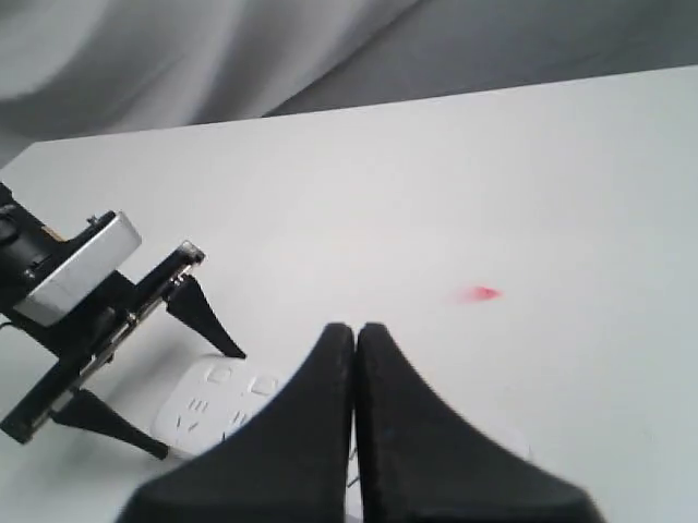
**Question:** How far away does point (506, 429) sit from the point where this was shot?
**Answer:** 29.1 centimetres

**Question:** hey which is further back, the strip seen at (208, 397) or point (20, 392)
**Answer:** point (20, 392)

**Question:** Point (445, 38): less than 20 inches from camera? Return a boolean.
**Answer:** false

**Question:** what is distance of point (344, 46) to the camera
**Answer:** 91.3 centimetres

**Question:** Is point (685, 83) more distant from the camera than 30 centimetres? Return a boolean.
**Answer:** true

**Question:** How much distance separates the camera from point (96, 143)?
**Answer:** 89.4 centimetres

